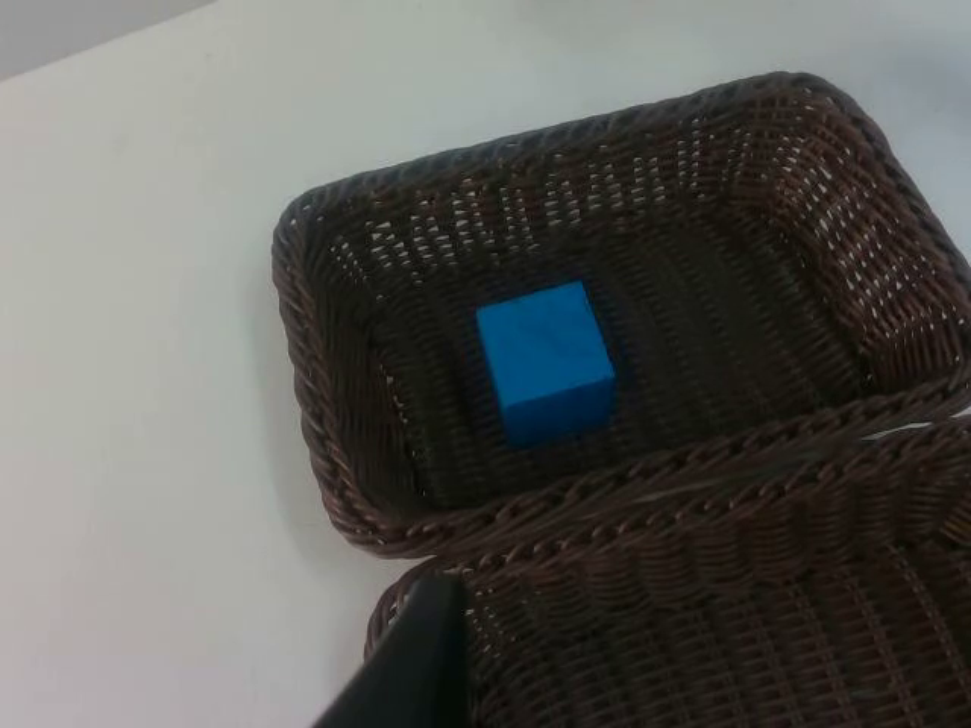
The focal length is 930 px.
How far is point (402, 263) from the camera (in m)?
0.471
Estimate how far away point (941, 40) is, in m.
0.566
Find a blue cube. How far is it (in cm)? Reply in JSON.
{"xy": [546, 360], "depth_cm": 39.6}
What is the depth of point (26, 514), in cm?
44.0
